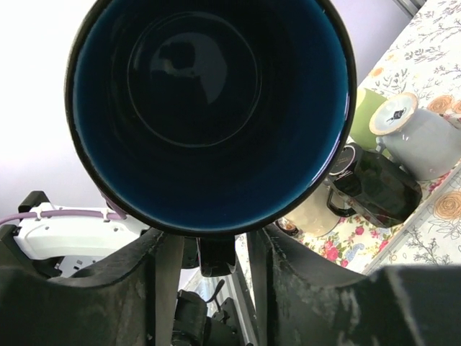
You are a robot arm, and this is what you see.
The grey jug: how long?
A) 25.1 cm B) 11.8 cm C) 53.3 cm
B
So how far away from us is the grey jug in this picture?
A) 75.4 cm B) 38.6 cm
B
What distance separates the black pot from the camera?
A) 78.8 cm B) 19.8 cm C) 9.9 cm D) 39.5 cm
D
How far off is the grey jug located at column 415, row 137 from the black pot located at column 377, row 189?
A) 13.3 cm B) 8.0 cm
B
